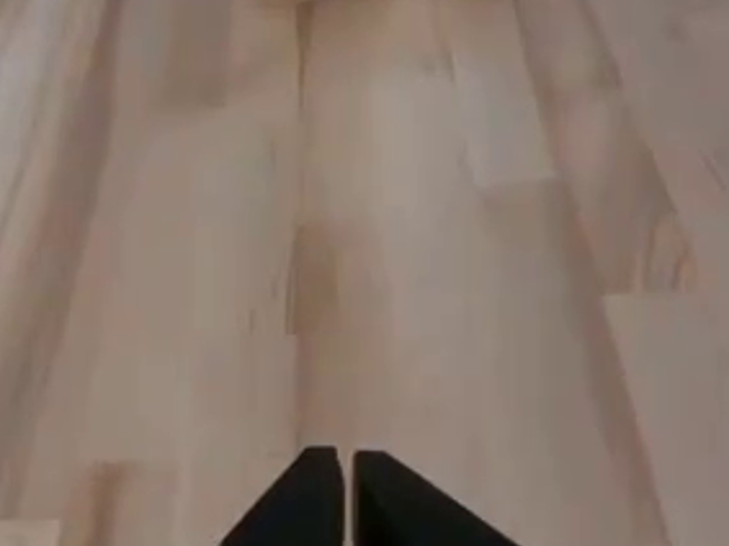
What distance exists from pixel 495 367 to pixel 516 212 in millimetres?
99

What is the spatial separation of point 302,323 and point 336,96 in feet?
0.579

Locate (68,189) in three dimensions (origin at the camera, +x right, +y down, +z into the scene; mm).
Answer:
(-166, -47, 459)

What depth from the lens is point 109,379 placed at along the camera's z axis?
36.4cm

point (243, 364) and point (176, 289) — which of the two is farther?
point (176, 289)

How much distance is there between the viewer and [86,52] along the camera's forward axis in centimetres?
55.7

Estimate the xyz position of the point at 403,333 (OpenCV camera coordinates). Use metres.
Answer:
(0.016, 0.028, 0.378)

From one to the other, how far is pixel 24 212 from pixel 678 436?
343 mm

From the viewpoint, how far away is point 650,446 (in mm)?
335

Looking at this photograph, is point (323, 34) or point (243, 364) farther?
point (323, 34)

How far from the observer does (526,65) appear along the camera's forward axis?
0.517 m

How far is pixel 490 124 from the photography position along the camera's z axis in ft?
1.574

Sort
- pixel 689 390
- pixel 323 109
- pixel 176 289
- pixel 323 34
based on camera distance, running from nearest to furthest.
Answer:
pixel 689 390 → pixel 176 289 → pixel 323 109 → pixel 323 34

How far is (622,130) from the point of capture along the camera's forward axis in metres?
0.472

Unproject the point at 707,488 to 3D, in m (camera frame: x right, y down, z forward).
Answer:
(0.129, 0.082, 0.322)

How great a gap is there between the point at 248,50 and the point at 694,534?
0.388m

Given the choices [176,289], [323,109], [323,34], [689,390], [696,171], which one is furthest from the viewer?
[323,34]

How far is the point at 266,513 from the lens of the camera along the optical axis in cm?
8.2

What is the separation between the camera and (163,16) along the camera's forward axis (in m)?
0.583

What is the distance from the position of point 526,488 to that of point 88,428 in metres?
0.183

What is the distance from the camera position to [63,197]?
0.454 meters

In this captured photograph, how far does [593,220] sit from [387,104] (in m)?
0.143

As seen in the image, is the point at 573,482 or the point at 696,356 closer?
the point at 573,482
